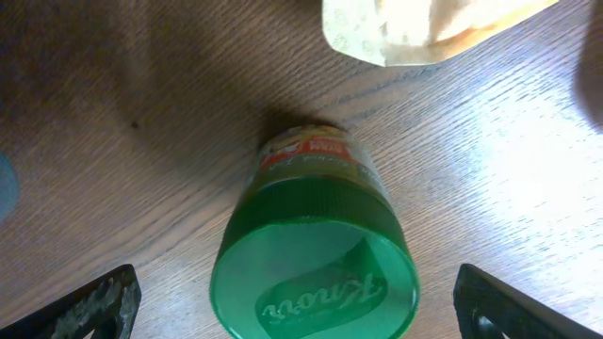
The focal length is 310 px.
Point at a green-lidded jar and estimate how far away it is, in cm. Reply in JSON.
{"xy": [316, 254], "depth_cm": 8.7}
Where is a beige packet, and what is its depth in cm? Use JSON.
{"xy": [425, 23], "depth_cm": 10.8}
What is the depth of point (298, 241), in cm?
8.5
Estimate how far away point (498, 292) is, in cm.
7.3
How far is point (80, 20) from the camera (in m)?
0.140
